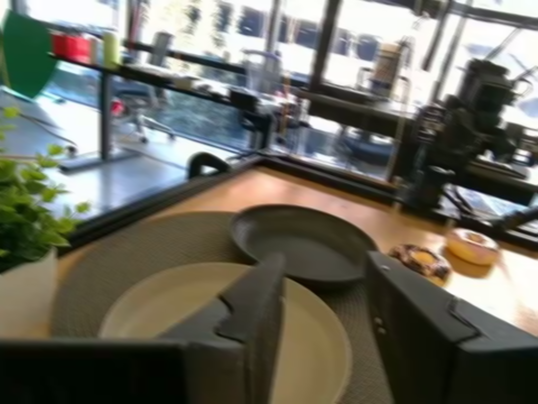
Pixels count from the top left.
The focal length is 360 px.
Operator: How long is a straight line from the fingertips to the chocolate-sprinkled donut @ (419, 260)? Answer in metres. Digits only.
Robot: 0.414
